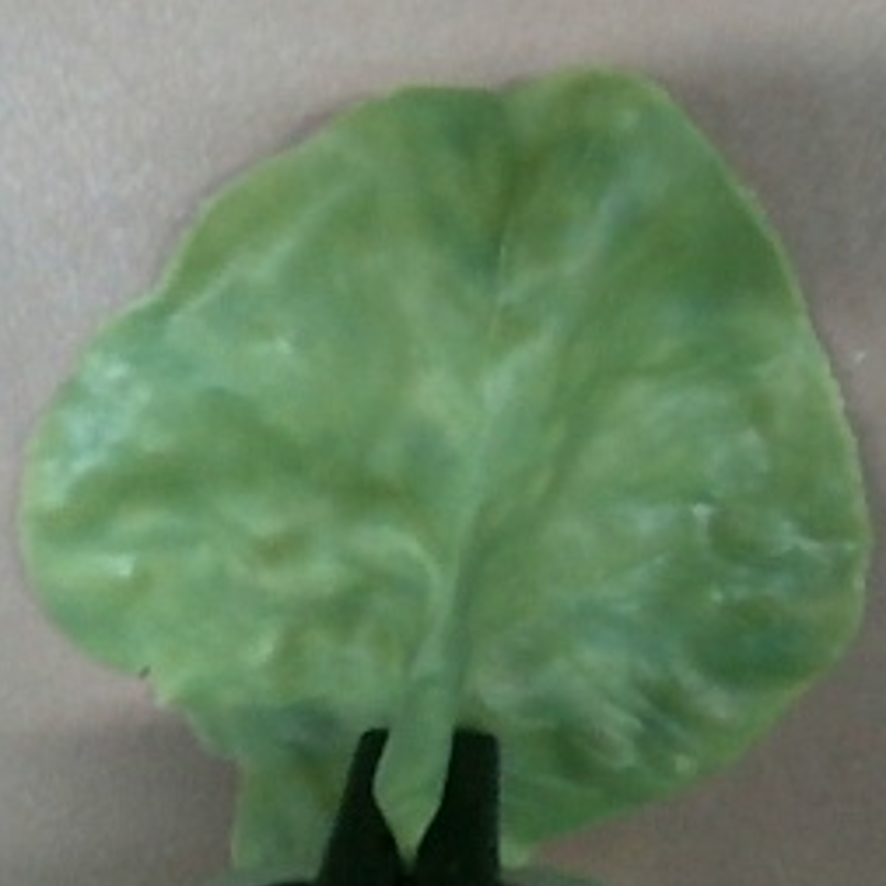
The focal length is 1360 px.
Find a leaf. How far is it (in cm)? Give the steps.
Location: (457, 439)
Endpoints: (146, 671), (792, 284)
Apparent span = √((792 − 146)² + (671 − 284)²) = 753 px
True span ≈ 8.7 cm
Depth = focal length × true span / apparent span = 1360 × 8.7 / 753 = 15.7 cm
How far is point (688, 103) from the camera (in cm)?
16.4
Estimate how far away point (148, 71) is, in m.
0.163
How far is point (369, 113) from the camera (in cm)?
15.2
